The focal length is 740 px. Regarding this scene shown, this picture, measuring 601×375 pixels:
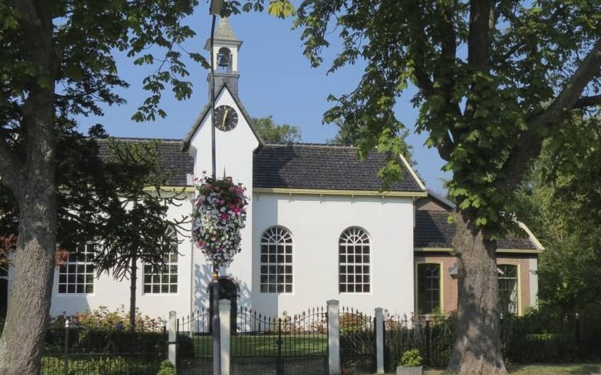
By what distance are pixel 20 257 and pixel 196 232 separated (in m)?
3.52

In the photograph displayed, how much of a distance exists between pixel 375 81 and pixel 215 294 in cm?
619

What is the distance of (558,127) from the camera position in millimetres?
15532

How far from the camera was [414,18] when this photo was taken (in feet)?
51.1

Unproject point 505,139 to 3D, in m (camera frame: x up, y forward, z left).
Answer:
(1.02, 15.82, -4.35)

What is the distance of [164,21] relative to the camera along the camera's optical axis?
14741mm

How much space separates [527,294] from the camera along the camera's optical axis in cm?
3331

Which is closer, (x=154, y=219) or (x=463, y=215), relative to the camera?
(x=463, y=215)

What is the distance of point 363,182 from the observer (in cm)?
3220

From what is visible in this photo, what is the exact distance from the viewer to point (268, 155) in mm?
32530

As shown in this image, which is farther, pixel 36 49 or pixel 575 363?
pixel 575 363

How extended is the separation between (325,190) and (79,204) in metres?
14.3

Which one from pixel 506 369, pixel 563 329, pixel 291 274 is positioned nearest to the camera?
pixel 506 369

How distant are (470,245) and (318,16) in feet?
20.5

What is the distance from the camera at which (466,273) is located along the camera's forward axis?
54.0 feet

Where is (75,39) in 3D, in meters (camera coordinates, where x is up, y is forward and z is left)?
(2.99, 14.85, 4.55)

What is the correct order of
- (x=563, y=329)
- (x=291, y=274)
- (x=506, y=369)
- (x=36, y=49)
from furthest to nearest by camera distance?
1. (x=291, y=274)
2. (x=563, y=329)
3. (x=506, y=369)
4. (x=36, y=49)

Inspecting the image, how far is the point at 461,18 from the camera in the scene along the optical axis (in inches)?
723

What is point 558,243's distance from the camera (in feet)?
135

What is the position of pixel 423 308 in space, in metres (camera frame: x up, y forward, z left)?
(-5.35, 32.95, -5.44)

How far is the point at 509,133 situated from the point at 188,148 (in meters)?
17.5

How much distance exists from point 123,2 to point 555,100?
30.7ft

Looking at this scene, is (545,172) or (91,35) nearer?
(91,35)
